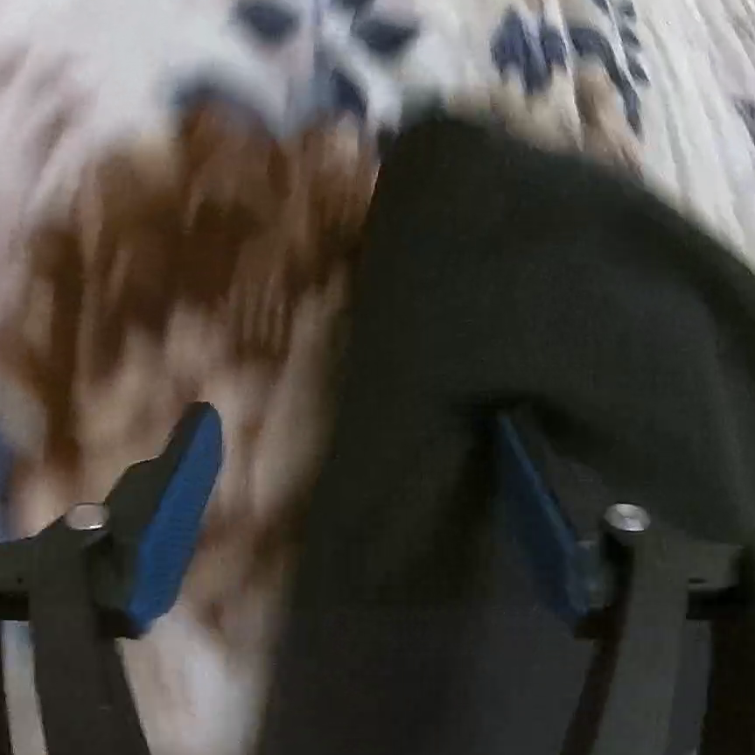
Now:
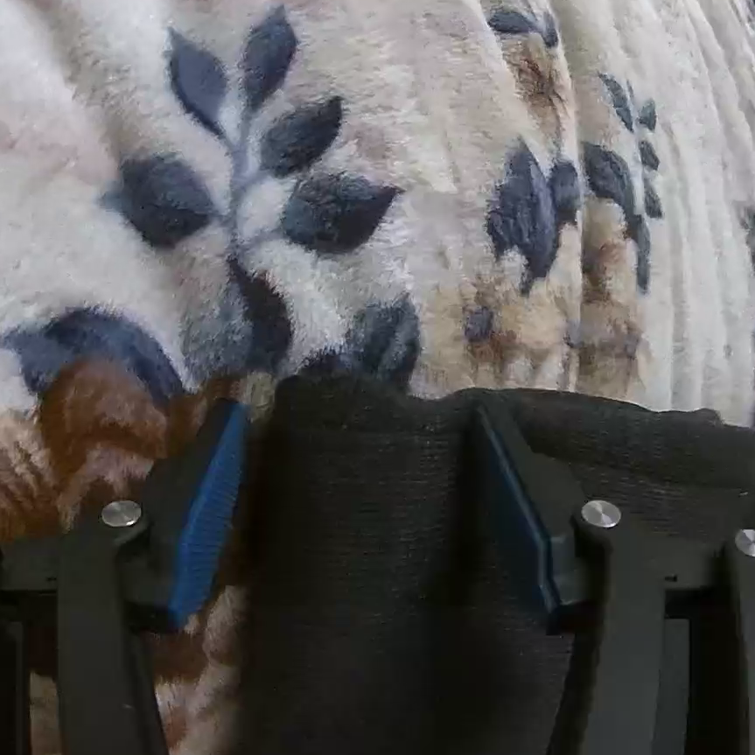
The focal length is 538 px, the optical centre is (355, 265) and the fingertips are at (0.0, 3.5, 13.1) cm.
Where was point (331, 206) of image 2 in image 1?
[378, 33]
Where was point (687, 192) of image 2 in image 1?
[672, 70]
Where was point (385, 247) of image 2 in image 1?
[419, 58]
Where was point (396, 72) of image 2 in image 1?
out of view
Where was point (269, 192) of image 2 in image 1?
[336, 22]
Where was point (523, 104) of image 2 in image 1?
out of view
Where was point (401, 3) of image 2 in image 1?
out of view
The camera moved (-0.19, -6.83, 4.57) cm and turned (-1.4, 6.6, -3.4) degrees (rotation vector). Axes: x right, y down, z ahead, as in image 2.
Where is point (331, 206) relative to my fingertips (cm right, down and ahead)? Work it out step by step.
Same point in image 1: (378, 33)
Lens distortion: too large to triangulate
Depth ≈ 12.0 cm
Right of the camera = (x − centre x) × depth / focal length = (331 − 355) × 12.0 / 538 = -0.5 cm
Down from the camera = (y − centre y) × depth / focal length = (206 − 265) × 12.0 / 538 = -1.3 cm
From the fingertips = (right, down, depth) − fingertips = (-0.5, -1.3, 12.0) − (0.0, 3.5, 13.1) = (-0.5, -4.8, -1.1) cm
Is that point where the fingertips would close? no
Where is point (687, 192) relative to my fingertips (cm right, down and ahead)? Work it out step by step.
Same point in image 1: (672, 70)
Lens distortion: too large to triangulate
Depth ≈ 21.2 cm
Right of the camera ≈ 15.3 cm
Down from the camera ≈ -3.3 cm
From the fingertips = (right, down, depth) − fingertips = (15.3, -3.3, 21.2) − (0.0, 3.5, 13.1) = (15.3, -6.8, 8.1) cm
Is that point where the fingertips would close? no
